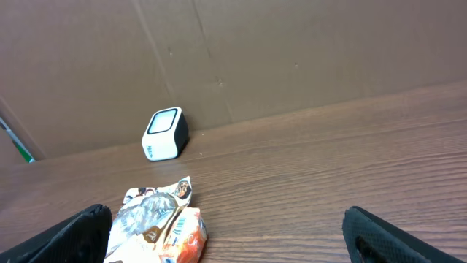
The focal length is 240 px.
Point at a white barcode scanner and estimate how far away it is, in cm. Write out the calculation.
Position in the image: (164, 141)
Edges: (142, 139), (187, 130)
Apparent span = √((187 - 142)² + (139 - 130)²) = 46 px
Real span ≈ 11.5 cm
Depth = focal length · real span / apparent span = 240 · 11.5 / 46 = 60.0 cm
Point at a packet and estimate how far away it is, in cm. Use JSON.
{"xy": [187, 236], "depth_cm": 28.3}
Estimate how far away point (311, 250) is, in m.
0.269
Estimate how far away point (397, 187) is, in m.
0.312
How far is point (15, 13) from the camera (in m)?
0.638
